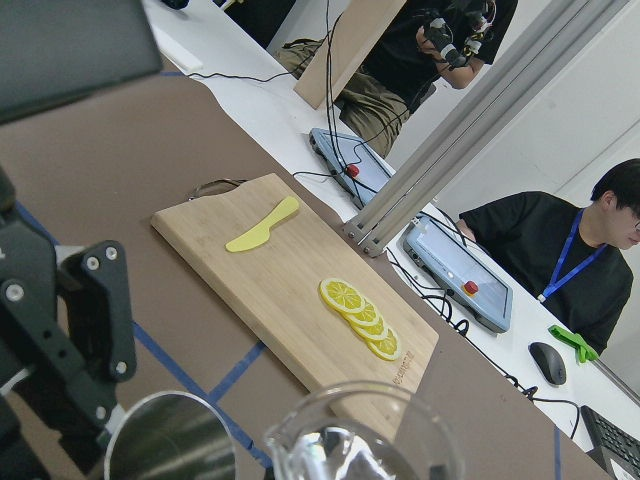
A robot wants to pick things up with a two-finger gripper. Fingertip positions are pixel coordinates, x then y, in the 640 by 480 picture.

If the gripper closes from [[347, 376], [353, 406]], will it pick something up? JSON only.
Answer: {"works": true}

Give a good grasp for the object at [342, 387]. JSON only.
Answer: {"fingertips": [[366, 376], [376, 410]]}

